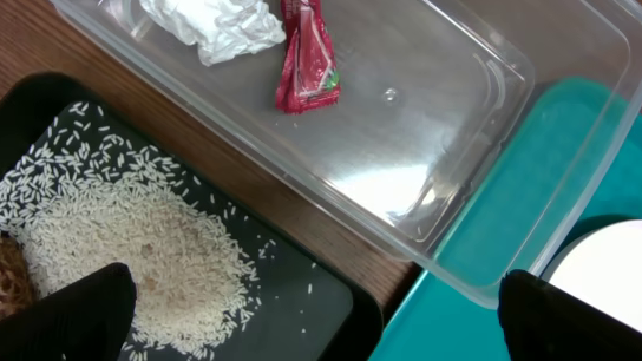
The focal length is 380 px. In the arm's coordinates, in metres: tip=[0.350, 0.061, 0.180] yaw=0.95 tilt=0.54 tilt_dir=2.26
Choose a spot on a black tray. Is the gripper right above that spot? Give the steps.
Black tray: at (43, 94)
Where the gripper would land: (278, 213)
Error right in the image ≈ -0.150 m
Error up in the image ≈ 0.077 m
Image right, in the arm's axes = (cos(yaw), sin(yaw)) = (cos(0.95), sin(0.95)) = (0.582, 0.813)
Image up, in the arm's axes = (-sin(yaw), cos(yaw)) = (-0.813, 0.582)
Move = error right × image right + error up × image up = -0.150 × (0.582, 0.813) + 0.077 × (-0.813, 0.582) = (-0.150, -0.077) m
Goal = tip + move = (0.350, 0.061) + (-0.150, -0.077) = (0.200, -0.016) m
Distance to move = √((-0.150)² + (-0.077)²) = 0.169 m
Lined up (within 0.02 m)? 0.169 ≥ 0.02, so no
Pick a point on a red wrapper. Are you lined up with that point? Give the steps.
Red wrapper: at (308, 91)
Where the gripper would land: (278, 213)
Error right in the image ≈ 0.017 m
Error up in the image ≈ 0.082 m
Image right, in the arm's axes = (cos(yaw), sin(yaw)) = (cos(0.95), sin(0.95)) = (0.582, 0.813)
Image up, in the arm's axes = (-sin(yaw), cos(yaw)) = (-0.813, 0.582)
Move = error right × image right + error up × image up = 0.017 × (0.582, 0.813) + 0.082 × (-0.813, 0.582) = (-0.057, 0.062) m
Goal = tip + move = (0.350, 0.061) + (-0.057, 0.062) = (0.293, 0.123) m
Distance to move = √((-0.057)² + 0.062²) = 0.084 m
Lined up (within 0.02 m)? 0.084 ≥ 0.02, so no
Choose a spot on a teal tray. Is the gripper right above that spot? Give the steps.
Teal tray: at (441, 327)
Where the gripper would land: (278, 213)
Error right in the image ≈ 0.125 m
Error up in the image ≈ -0.087 m
Image right, in the arm's axes = (cos(yaw), sin(yaw)) = (cos(0.95), sin(0.95)) = (0.582, 0.813)
Image up, in the arm's axes = (-sin(yaw), cos(yaw)) = (-0.813, 0.582)
Move = error right × image right + error up × image up = 0.125 × (0.582, 0.813) + (-0.087) × (-0.813, 0.582) = (0.143, 0.051) m
Goal = tip + move = (0.350, 0.061) + (0.143, 0.051) = (0.493, 0.112) m
Distance to move = √(0.143² + 0.051²) = 0.152 m
Lined up (within 0.02 m)? 0.152 ≥ 0.02, so no
